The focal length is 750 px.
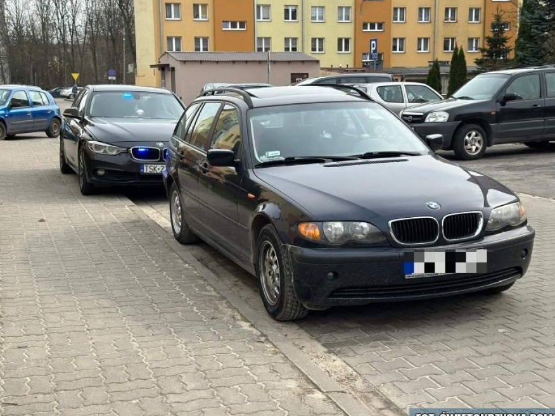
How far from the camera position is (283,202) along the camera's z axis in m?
5.30

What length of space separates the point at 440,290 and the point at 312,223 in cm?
99

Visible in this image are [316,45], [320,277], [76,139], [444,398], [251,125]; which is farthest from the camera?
[316,45]

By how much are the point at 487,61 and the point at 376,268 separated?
154ft

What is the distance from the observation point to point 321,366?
181 inches

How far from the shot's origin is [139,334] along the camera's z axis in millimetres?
5231

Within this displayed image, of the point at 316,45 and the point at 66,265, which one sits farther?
the point at 316,45

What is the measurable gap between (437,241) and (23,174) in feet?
37.5

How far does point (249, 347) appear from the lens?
16.2 feet

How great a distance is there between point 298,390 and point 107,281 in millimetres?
2950

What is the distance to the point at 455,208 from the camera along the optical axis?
201 inches

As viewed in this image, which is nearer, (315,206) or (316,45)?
(315,206)

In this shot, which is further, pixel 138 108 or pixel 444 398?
pixel 138 108

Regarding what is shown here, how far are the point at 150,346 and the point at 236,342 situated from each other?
570mm

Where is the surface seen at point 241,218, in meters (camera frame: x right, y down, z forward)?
(-0.29, 0.09, 6.04)

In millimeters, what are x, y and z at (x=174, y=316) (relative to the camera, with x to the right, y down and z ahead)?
(-768, 813, 5621)

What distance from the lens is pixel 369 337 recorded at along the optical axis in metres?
5.07

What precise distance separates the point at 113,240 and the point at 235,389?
4.53 metres

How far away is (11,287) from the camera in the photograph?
649 cm

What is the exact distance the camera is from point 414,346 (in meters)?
4.87

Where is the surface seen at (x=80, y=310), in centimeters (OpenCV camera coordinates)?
(-152, 79, 580)

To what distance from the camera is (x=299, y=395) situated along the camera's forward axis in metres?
4.17

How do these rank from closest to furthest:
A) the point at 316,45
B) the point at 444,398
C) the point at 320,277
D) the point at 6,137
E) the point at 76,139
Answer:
the point at 444,398, the point at 320,277, the point at 76,139, the point at 6,137, the point at 316,45
